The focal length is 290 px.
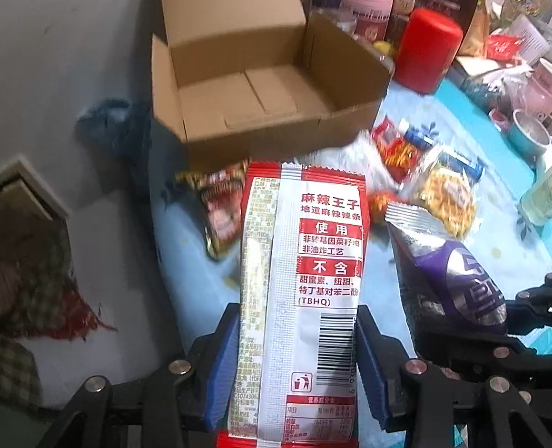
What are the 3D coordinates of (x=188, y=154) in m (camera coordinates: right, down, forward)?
(-0.088, -0.069, 0.278)

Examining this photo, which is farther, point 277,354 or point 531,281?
point 531,281

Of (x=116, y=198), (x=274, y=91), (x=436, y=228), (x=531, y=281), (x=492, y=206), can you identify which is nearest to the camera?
(x=436, y=228)

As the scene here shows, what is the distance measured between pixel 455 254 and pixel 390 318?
170 millimetres

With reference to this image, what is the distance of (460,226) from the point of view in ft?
0.960

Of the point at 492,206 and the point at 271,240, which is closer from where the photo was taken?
the point at 271,240

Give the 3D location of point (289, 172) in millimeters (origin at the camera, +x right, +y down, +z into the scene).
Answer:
(6, -24, 134)

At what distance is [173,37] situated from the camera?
0.358 m

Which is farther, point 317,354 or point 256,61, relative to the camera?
point 256,61

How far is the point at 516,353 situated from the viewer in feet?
0.244

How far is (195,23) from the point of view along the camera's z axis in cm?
35.9

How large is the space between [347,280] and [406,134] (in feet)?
1.076

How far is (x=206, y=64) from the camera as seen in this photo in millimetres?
416

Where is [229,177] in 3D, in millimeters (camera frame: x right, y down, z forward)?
(-46, -46, 283)

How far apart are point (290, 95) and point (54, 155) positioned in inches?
24.69

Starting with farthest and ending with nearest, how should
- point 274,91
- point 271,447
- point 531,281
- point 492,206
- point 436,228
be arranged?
point 274,91 → point 492,206 → point 531,281 → point 436,228 → point 271,447

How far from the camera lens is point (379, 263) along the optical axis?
291 millimetres

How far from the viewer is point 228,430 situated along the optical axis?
90 millimetres

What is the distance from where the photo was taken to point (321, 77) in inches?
16.81

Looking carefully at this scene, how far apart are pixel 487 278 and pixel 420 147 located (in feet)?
0.962

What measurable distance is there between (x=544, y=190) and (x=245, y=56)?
20.02 inches

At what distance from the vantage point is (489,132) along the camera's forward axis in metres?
0.408

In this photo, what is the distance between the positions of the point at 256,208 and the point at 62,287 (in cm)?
66.5
